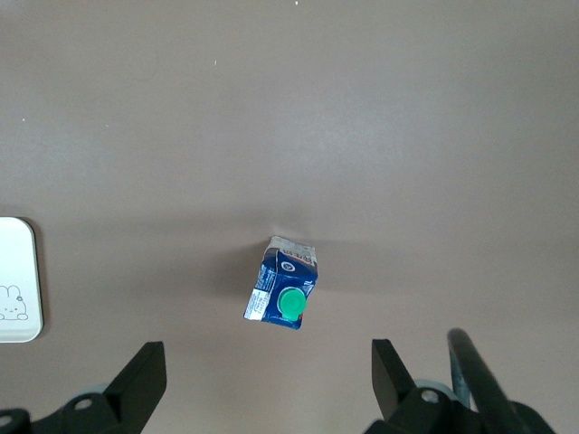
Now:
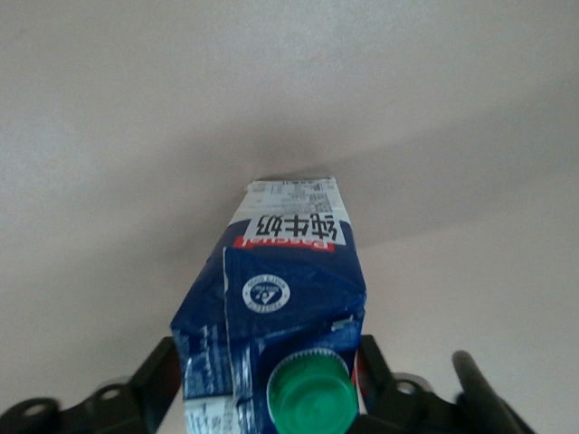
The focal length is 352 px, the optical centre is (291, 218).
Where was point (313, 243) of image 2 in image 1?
[303, 261]
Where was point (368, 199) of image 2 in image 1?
[327, 264]
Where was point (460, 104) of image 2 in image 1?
[381, 234]
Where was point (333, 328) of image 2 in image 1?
[304, 283]
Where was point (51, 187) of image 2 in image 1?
[174, 203]
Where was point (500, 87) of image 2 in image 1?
[400, 232]
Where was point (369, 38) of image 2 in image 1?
[349, 192]
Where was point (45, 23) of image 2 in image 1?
[213, 136]
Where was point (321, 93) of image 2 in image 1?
[321, 207]
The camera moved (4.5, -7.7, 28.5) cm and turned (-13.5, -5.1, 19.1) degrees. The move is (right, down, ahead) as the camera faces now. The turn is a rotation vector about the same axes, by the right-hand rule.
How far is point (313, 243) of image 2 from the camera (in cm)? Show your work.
Match in image 1: (303, 261)
Lens distortion: small
Corrected for the turn = (303, 261) rotated by (13.5, 5.1, -19.1) degrees = (334, 168)
Shift in y = 168 − 243 = -75 px
Pixels from centre = 168 − 218 = -50 px
Depth = (focal length × move down − pixels from centre × move ahead) / shift = (352 × (-7.7) − (-50) × 28.5) / (-75) = (-2710.4 − (-1425)) / (-75) = -1285.4 / (-75) = 17.1 cm
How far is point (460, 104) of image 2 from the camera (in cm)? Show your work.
Match in image 1: (381, 234)
Lens distortion: small
Corrected for the turn = (381, 234) rotated by (13.5, 5.1, -19.1) degrees = (404, 113)
Shift in x = 404 − 460 = -56 px
Pixels from centre = 404 − 291 = 113 px
Depth = (focal length × move right − pixels from centre × move ahead) / shift = (352 × 4.5 − 113 × 28.5) / (-56) = (1584 − 3220.5) / (-56) = -1636.5 / (-56) = 29.2 cm
